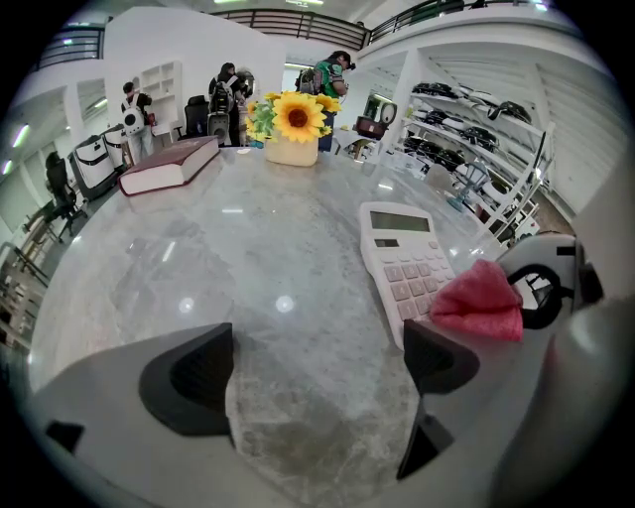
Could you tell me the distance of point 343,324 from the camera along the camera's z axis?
0.11m

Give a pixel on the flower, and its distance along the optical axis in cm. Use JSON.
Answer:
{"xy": [299, 114], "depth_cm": 21.7}

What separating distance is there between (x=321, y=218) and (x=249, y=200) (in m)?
0.10

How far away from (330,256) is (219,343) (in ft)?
0.40

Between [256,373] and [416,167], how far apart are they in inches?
107.90

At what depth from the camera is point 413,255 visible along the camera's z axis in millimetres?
145

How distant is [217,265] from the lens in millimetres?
121

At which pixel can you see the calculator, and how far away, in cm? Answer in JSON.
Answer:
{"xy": [405, 259], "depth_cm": 13.9}

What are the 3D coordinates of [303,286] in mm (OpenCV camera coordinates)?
(-15, 29, 127)

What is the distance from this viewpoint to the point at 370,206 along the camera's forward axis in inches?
5.96

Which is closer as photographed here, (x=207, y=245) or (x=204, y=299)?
(x=204, y=299)

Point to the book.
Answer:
(168,163)

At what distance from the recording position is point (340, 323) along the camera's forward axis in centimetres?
11.1

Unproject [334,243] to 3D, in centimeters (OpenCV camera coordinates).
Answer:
(1.6, -1.0, 16.8)

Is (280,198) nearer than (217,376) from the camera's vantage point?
No

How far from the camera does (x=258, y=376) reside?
7.6 cm

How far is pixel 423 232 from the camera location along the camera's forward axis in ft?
0.55

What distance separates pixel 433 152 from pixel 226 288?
7.948 feet

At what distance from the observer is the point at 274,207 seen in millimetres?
191

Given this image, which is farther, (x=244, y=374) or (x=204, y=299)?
(x=204, y=299)
